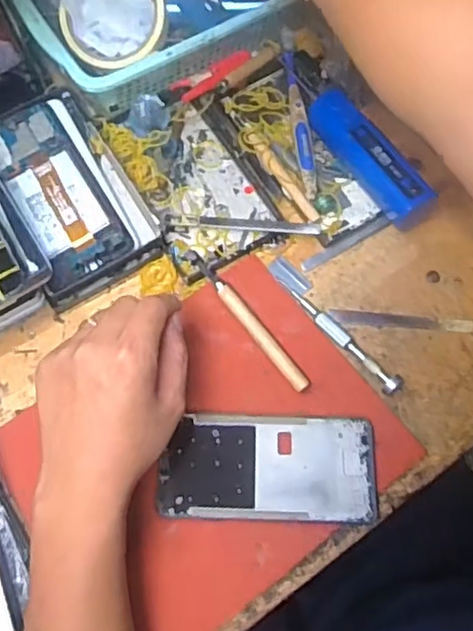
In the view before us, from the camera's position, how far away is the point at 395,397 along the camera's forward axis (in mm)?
474

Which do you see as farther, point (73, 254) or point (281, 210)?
point (281, 210)

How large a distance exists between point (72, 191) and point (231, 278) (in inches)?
5.78

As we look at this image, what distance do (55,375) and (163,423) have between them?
74 mm

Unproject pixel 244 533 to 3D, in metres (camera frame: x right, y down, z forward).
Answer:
(0.005, 0.148, 0.429)

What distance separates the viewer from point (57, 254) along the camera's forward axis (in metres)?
0.48

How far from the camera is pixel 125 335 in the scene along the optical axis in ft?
1.26

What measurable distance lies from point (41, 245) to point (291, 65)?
11.03 inches

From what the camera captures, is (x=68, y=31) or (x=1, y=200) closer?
(x=1, y=200)

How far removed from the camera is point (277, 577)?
42.2 cm

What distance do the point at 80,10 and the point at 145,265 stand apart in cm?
24.1

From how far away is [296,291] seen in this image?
50.4 cm

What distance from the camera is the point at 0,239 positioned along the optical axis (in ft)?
1.44

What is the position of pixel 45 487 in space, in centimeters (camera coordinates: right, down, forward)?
(-11.5, 10.4, 37.7)

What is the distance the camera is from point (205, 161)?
54.6 centimetres

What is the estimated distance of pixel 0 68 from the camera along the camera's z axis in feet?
1.65

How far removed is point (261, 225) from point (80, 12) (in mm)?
255

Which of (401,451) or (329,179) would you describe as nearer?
(401,451)

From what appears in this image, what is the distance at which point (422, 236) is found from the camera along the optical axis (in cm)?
52.6

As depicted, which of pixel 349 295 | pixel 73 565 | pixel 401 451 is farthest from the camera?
pixel 349 295

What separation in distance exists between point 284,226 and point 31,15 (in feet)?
0.91

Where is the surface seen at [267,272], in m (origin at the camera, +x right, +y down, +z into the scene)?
(0.025, -0.036, 0.510)

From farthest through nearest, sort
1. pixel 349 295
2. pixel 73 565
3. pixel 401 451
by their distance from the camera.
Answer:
pixel 349 295 > pixel 401 451 > pixel 73 565
